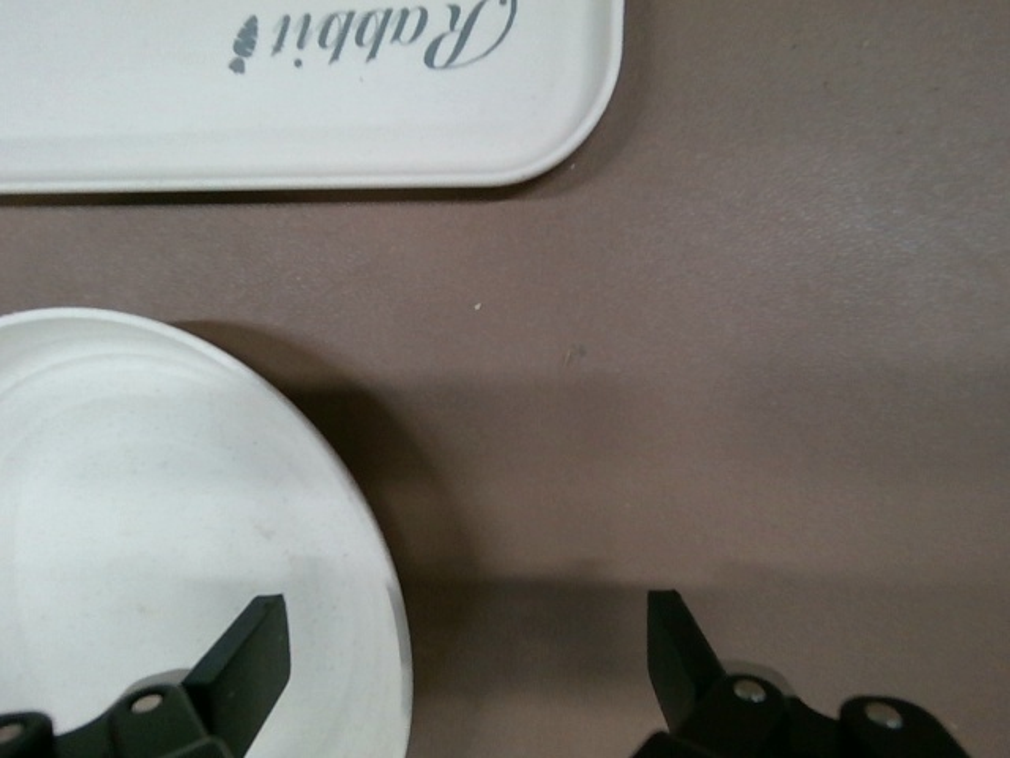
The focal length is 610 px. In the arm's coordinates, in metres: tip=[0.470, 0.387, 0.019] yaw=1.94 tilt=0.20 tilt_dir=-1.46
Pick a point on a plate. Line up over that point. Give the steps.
Plate: at (169, 493)
Spot straight below the gripper: (484, 577)
Gap right in the picture: about -0.102 m
Gap up in the picture: about 0.022 m
Picture right, in the arm's axes = (cos(yaw), sin(yaw)) = (cos(1.94), sin(1.94)) = (-0.361, 0.933)
Picture up, in the arm's axes = (-sin(yaw), cos(yaw)) = (-0.933, -0.361)
Move = gap right * picture right + gap up * picture up = -0.102 * (-0.361, 0.933) + 0.022 * (-0.933, -0.361) = (0.016, -0.103) m
Goal = tip + move = (0.470, 0.387) + (0.016, -0.103) = (0.486, 0.284) m
Length of the move = sqrt(0.016^2 + (-0.103)^2) = 0.104 m
Lined up before the move (within 0.02 m)? 0.104 >= 0.02, so no
